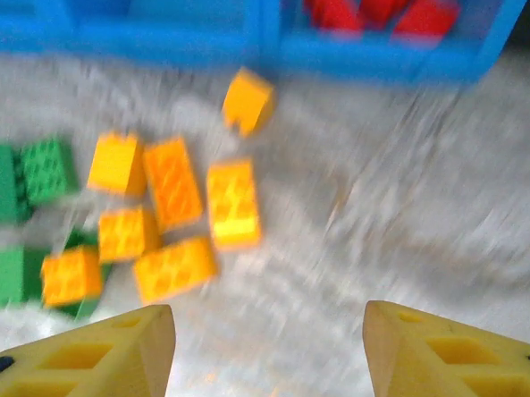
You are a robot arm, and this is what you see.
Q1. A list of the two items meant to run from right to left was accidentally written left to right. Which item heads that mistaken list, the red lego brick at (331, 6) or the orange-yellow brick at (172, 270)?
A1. The orange-yellow brick.

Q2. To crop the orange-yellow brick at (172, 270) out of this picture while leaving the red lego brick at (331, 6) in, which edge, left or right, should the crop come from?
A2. Left.

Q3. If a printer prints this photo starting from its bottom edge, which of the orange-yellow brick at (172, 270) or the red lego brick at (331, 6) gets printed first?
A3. The orange-yellow brick.

